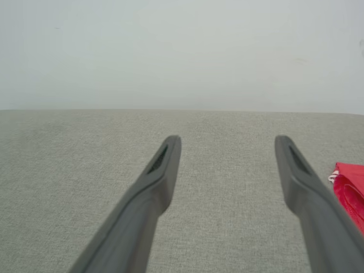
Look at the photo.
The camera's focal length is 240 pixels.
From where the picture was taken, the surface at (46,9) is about 67.6 centimeters away.
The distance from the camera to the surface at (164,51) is 65.5 centimeters.
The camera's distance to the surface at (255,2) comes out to 53.5 centimeters.
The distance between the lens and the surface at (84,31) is 68.4 centimeters.
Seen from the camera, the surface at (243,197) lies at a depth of 29.0 centimeters.
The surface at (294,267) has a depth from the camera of 21.7 centimeters.
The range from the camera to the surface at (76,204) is 32.0 centimeters.
